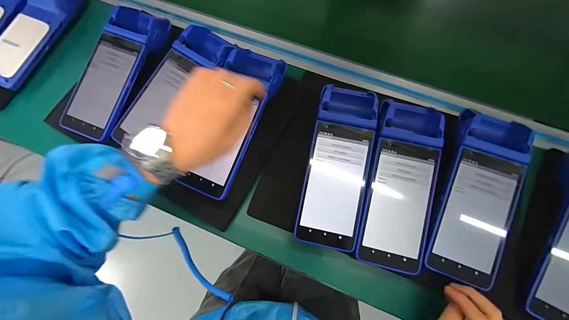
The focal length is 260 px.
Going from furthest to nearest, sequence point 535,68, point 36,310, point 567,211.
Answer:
point 535,68 > point 567,211 > point 36,310

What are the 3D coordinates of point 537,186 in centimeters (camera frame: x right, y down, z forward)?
(35.4, 3.7, 36.0)

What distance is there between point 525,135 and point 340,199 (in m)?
0.247

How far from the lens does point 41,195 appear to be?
22.1cm

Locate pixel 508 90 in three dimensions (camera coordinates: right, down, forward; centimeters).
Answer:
(60.6, -18.8, 69.7)

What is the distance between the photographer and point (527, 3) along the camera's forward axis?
0.628 meters

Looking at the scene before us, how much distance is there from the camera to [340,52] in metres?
0.919

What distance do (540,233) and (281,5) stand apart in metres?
0.928

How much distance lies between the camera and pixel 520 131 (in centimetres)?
33.7

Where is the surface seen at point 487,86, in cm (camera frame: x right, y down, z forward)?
(52.2, -18.7, 66.1)

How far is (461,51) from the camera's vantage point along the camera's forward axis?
0.700 m

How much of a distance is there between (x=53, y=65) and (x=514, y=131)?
2.388ft

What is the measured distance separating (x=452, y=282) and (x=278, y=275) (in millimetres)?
308

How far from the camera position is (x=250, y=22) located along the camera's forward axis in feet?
3.032

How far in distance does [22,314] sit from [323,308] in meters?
0.411

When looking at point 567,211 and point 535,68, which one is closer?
point 567,211

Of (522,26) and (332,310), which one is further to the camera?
(522,26)

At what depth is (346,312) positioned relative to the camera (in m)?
0.460

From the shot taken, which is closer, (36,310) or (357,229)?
(36,310)

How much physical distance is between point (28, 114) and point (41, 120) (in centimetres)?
2.5

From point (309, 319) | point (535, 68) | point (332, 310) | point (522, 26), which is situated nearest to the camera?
point (309, 319)

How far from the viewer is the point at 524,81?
2.215ft

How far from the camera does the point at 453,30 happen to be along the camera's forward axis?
0.724 m
